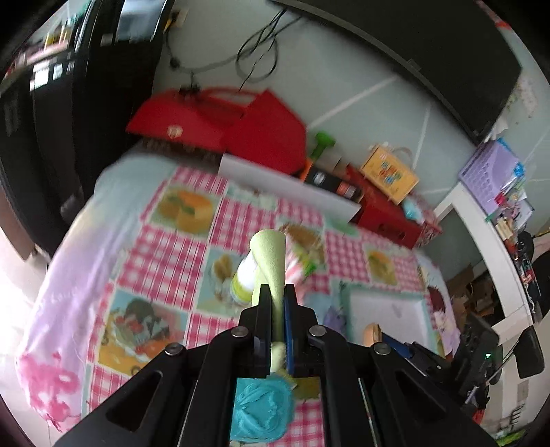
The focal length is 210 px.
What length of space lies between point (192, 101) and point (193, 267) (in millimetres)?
490

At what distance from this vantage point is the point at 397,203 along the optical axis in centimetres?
67.8

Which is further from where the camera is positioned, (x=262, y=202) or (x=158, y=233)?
(x=262, y=202)

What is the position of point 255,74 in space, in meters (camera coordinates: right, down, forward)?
(-0.062, -0.532, 0.541)

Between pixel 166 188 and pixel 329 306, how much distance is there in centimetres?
37.8

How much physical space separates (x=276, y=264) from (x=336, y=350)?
6.7 centimetres

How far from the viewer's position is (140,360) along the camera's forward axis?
192 mm

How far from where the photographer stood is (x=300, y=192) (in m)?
0.53

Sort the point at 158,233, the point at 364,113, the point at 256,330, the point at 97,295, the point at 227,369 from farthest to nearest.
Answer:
the point at 364,113 > the point at 158,233 > the point at 97,295 > the point at 256,330 > the point at 227,369

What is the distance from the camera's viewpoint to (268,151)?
467mm

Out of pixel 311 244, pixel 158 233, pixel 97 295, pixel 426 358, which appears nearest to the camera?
pixel 426 358

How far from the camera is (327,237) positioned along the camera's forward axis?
476mm

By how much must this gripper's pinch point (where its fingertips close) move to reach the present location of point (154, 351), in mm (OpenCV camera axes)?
(-154, 113, 80)

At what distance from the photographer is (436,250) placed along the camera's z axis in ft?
3.68

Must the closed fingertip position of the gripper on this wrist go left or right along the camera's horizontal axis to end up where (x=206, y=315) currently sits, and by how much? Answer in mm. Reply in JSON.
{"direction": "left", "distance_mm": 97}

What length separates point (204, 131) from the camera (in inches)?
18.57

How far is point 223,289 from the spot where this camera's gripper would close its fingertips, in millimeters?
203

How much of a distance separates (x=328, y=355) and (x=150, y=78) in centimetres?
76.0

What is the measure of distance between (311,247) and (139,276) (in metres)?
0.33

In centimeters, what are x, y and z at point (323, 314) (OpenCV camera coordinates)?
(8.0, 12.7, 32.1)

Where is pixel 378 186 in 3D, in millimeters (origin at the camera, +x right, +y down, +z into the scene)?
(389, -187, 700)

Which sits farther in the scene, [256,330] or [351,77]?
[351,77]

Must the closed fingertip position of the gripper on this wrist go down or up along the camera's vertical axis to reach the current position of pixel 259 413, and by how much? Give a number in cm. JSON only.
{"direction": "down", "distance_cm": 13.7}

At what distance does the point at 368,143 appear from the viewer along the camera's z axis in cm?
70.4

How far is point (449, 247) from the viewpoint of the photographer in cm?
109.5

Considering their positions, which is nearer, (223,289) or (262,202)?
(223,289)

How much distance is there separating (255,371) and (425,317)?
55.9cm
